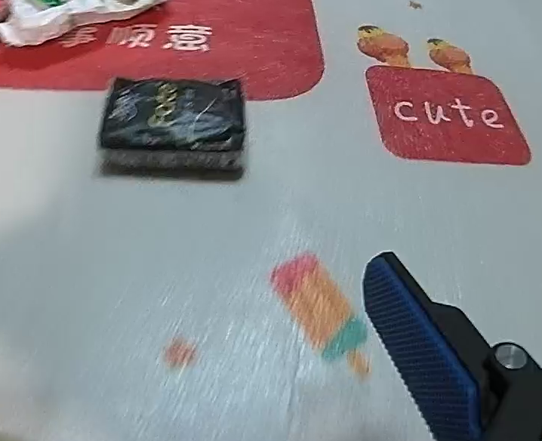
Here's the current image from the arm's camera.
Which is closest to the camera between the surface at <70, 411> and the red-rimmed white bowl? Not found
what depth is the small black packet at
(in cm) 19.4 centimeters
